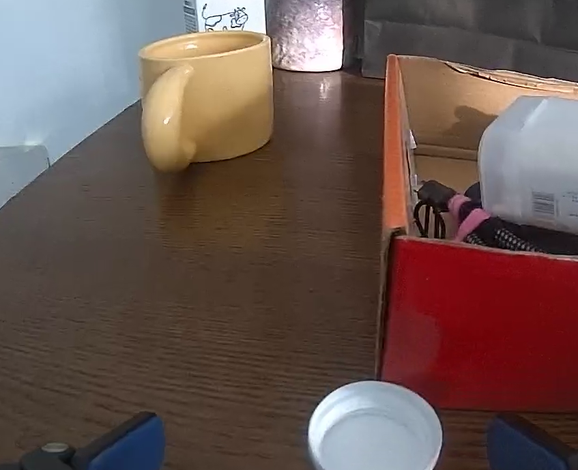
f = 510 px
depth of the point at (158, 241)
Looks like 270 mm.

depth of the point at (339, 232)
Looks like 270 mm.

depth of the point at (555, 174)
Looks like 172 mm.

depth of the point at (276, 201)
Looks like 301 mm.

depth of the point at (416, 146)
Looks like 344 mm.

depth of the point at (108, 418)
Looks like 171 mm.

